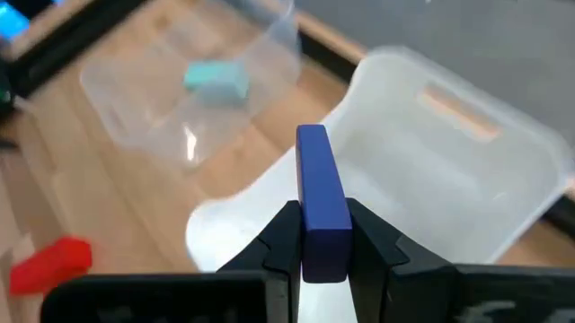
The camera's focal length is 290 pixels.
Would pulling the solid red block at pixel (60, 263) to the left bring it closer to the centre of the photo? No.
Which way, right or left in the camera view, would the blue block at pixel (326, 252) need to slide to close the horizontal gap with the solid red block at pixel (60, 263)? Left.
